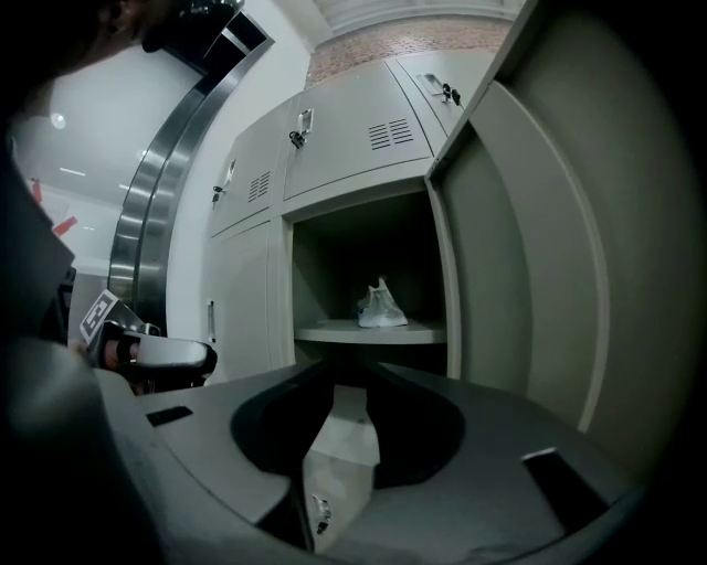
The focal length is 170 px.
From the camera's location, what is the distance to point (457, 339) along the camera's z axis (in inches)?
6.47

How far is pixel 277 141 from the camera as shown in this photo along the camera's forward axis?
322 millimetres

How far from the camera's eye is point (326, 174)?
9.98 inches

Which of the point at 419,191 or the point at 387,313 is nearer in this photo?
the point at 419,191

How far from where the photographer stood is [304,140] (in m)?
0.284

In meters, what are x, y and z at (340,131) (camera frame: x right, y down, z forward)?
(-0.020, -0.283, 0.253)

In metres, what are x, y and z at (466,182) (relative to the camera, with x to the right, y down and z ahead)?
(0.116, -0.100, 0.134)

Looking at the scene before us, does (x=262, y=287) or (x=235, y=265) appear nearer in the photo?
(x=262, y=287)

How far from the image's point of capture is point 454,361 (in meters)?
0.163

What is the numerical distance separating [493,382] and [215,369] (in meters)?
0.556

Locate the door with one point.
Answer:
(519,242)

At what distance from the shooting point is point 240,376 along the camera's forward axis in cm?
29.4

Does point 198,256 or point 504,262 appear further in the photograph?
point 198,256

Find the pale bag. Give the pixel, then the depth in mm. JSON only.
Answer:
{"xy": [381, 306], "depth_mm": 305}

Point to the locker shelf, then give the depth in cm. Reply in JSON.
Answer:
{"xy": [344, 331], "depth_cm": 27.6}

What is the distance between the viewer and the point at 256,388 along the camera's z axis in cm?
5.4

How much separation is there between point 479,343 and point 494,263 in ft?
0.269

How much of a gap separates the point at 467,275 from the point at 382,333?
0.495ft

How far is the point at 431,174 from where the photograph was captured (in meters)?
0.178

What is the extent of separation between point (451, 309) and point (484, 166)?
0.483 ft
